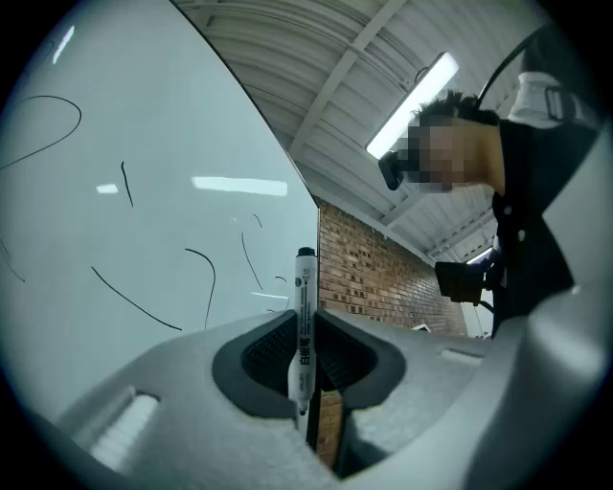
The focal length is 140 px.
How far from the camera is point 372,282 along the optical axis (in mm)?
1167

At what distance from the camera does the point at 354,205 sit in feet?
6.46

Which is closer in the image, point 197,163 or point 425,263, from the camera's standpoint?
point 197,163

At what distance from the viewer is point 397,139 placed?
0.95m

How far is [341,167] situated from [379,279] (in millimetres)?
1307

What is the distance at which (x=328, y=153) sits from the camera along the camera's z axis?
1.44 m

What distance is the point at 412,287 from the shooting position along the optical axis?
5.095 ft

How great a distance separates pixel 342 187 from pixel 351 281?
1.25 metres

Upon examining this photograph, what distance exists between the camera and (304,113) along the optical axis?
111.5 cm

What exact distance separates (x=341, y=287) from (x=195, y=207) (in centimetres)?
95.5

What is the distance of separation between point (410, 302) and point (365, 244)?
34.39 inches

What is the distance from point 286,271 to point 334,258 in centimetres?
80.5

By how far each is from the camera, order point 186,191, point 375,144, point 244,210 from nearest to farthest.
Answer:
point 186,191
point 244,210
point 375,144

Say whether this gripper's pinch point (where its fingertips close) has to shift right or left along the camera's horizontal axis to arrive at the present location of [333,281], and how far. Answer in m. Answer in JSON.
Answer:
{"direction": "right", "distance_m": 0.168}

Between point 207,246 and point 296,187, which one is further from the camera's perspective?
point 296,187

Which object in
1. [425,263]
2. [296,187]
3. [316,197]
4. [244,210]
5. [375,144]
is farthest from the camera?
[425,263]

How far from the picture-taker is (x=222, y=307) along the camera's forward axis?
0.16 metres

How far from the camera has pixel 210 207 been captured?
0.17 metres

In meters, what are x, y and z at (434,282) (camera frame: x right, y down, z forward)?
(2.384, 0.732, 2.165)

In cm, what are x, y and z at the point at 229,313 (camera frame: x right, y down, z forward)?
(-10.1, 9.0, 16.3)

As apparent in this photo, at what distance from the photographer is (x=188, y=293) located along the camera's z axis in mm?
124

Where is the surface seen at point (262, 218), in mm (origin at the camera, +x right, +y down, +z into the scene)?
(-88, -50, 274)

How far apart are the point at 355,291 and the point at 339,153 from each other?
141.5 cm

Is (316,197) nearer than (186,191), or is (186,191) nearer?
(186,191)

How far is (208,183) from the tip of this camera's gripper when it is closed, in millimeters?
214

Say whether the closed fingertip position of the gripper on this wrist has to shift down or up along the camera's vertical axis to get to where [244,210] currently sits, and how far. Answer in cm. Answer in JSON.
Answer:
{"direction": "up", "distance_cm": 11.2}

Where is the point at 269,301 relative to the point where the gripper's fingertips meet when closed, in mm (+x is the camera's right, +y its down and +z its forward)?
(-75, 48, 129)
